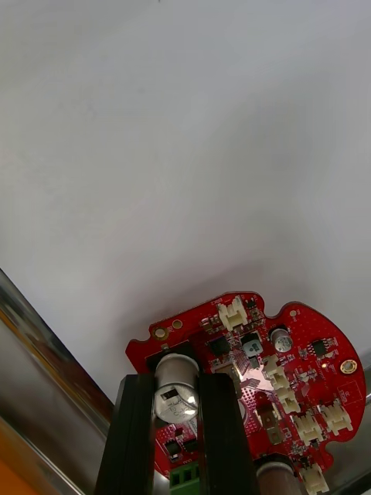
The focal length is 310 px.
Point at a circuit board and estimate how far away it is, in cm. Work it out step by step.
Location: (320, 385)
Opposite edges: (187, 311), (352, 435)
Apparent size = √((352 − 187)² + (435 − 311)²) = 206 px
Real size ≈ 8.9 cm
Depth = focal length × real size ÷ apparent size = 310 × 8.9 ÷ 206 = 13.4 cm
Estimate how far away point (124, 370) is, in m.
0.134
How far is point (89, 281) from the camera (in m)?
0.121
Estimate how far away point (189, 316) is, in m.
0.125
